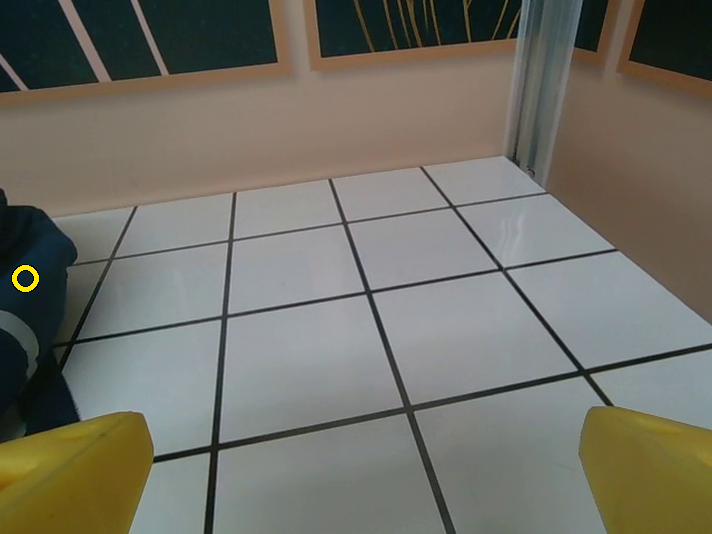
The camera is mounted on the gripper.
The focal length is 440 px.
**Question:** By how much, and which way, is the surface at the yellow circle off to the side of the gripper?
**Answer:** 0.189 m to the left

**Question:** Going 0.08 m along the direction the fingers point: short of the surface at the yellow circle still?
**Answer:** yes

